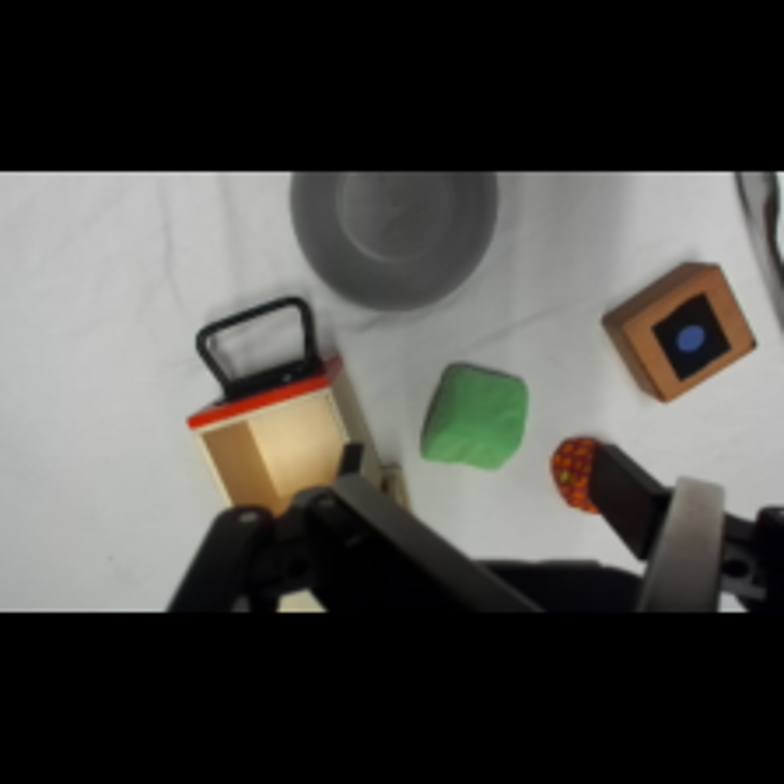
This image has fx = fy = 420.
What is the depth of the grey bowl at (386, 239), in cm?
33.2
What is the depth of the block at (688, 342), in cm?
37.2
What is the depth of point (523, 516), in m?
0.456
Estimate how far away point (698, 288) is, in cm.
34.7
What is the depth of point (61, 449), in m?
0.423
